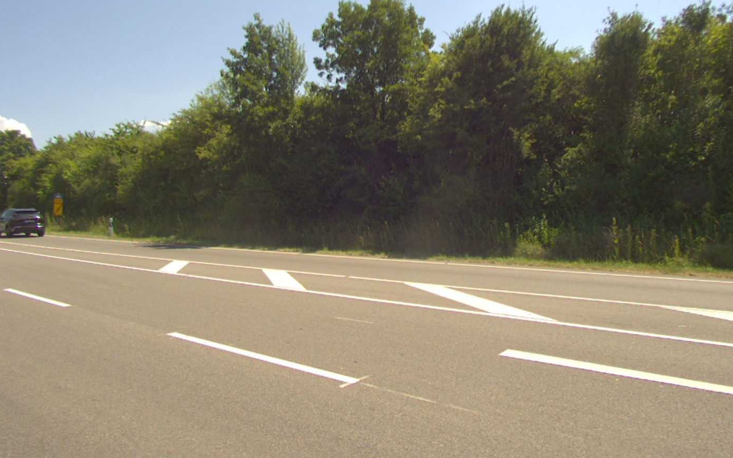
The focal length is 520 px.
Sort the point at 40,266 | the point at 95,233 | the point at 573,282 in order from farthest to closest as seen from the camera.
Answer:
the point at 95,233 > the point at 40,266 > the point at 573,282

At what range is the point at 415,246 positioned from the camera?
18.1m

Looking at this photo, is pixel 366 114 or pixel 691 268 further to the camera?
pixel 366 114

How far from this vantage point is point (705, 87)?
14.8 metres

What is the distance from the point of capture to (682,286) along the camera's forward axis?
9.62 m

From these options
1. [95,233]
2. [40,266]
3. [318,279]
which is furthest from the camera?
[95,233]

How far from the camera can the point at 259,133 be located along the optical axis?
22463mm

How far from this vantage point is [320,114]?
23.3 metres

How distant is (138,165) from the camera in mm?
33762

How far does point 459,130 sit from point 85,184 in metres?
35.0

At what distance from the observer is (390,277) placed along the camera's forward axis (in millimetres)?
11376

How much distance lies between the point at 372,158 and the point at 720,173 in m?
13.0

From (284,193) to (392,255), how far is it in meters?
9.26

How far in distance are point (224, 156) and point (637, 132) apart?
65.3 feet

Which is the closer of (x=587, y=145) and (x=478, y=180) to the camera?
(x=587, y=145)

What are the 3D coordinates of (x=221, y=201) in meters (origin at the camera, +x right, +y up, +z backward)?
(-7.68, 1.43, -27.83)

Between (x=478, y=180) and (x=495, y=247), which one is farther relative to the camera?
(x=478, y=180)

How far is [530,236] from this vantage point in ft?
53.7

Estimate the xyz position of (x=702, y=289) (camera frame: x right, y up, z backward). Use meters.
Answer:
(5.89, -1.03, -9.19)

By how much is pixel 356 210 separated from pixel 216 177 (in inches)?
421

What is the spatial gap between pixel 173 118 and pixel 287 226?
14.0 m

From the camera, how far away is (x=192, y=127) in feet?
97.5

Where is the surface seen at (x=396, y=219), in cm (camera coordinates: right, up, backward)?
(118, 38, -2055)
